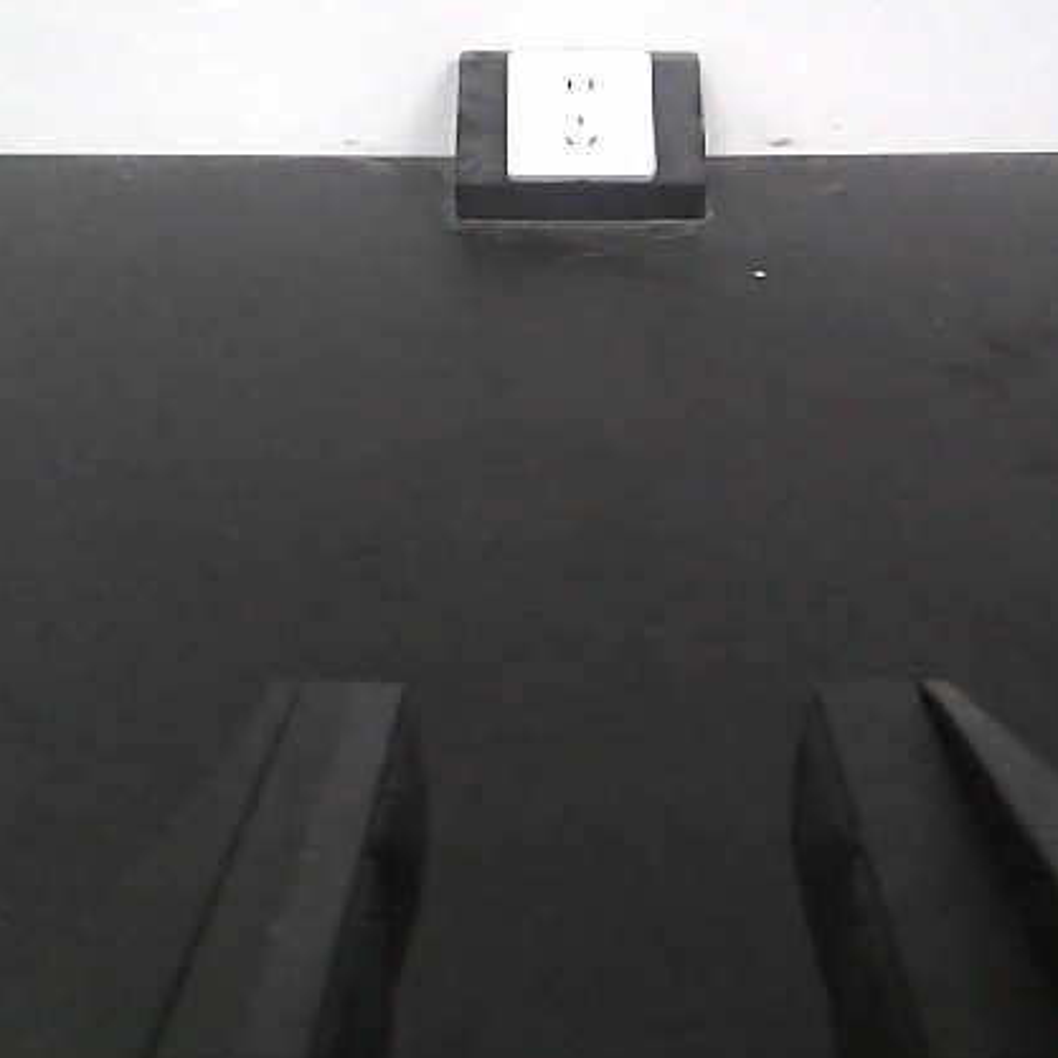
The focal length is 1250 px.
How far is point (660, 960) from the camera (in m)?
0.363
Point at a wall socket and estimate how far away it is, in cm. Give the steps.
Position in the image: (579, 105)
Edge pixels: (508, 116), (653, 116)
Apparent size = 653 - 508 = 145 px
Physical size ≈ 8.5 cm
Depth = focal length * physical size / apparent size = 1250 * 8.5 / 145 = 73.3 cm
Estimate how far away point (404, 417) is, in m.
0.576
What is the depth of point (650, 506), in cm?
52.7
